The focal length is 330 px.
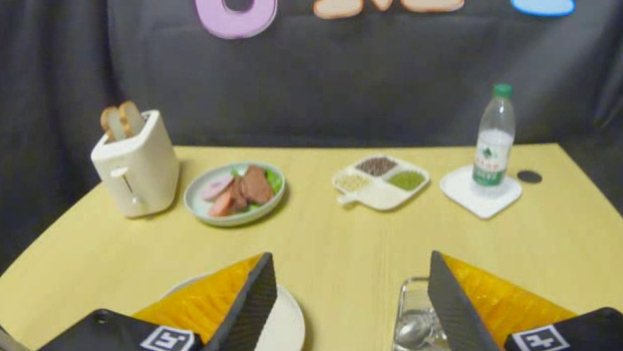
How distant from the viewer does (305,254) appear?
0.49 m

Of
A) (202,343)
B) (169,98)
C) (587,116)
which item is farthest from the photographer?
(169,98)

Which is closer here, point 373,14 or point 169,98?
point 373,14

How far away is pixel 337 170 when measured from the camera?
0.71 metres

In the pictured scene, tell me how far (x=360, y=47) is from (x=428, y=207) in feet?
1.50

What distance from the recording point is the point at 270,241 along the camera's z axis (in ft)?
1.74

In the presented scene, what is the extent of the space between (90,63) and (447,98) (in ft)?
3.70

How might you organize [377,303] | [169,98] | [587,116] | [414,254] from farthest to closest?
[169,98] > [587,116] > [414,254] > [377,303]

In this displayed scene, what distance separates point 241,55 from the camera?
31.60 inches

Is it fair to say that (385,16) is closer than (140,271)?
No

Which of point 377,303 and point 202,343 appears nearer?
point 202,343

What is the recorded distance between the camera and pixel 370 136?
0.84m

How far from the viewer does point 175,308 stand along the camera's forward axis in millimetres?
100

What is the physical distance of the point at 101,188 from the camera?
2.523ft

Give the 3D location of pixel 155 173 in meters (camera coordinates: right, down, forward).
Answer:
(-0.314, 0.003, 0.603)

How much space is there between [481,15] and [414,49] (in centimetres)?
19.1

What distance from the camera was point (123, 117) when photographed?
1.951ft

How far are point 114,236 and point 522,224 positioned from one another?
0.76m

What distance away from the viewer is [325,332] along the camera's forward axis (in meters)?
0.36

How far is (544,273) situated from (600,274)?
93mm

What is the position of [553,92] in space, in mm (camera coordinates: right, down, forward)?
(582, -218, 608)

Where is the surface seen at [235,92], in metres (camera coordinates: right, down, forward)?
(-0.218, -0.260, 0.873)

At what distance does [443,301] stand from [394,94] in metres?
0.71
